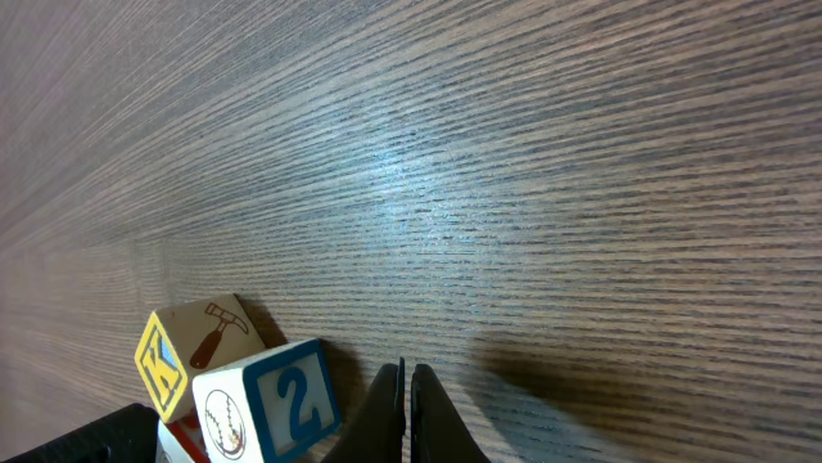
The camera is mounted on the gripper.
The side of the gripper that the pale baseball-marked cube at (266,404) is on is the left.
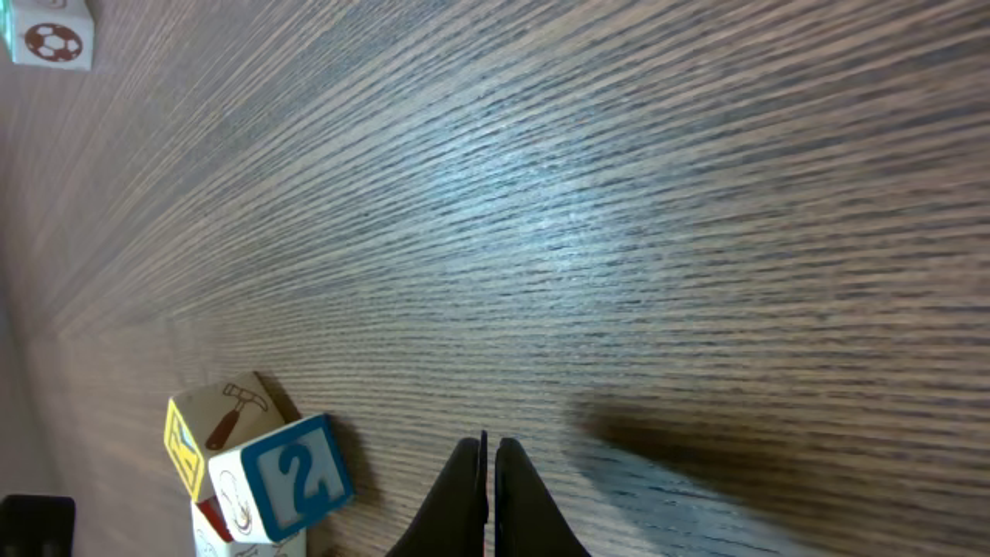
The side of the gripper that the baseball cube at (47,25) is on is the left.
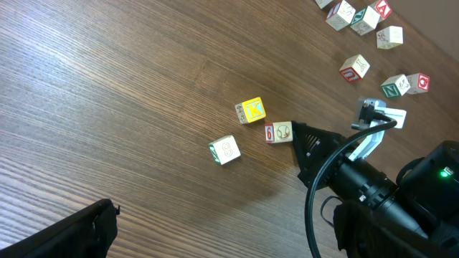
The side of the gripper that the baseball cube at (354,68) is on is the right.
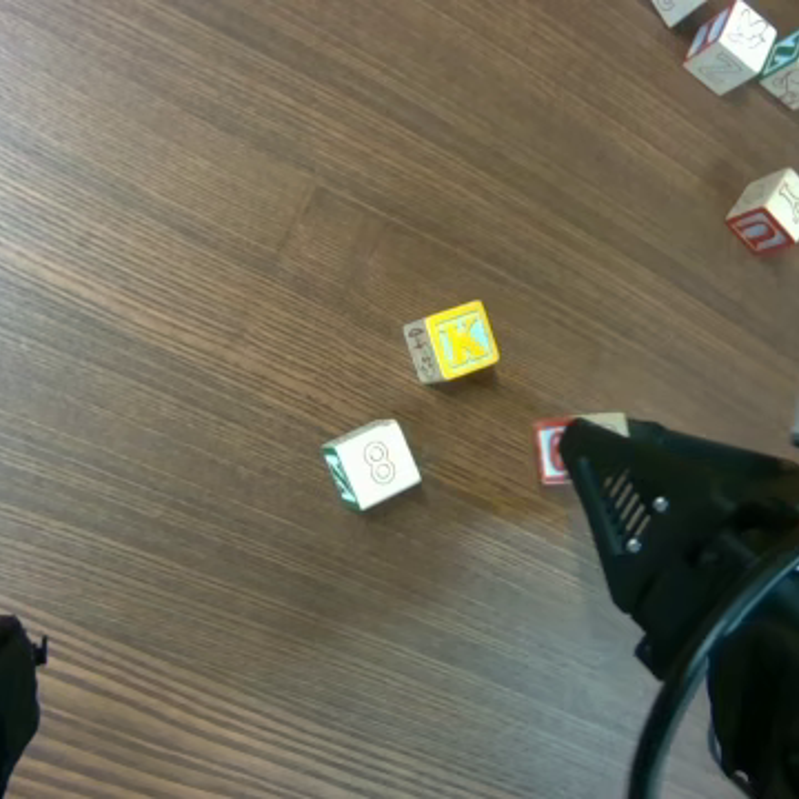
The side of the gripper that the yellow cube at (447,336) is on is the right.
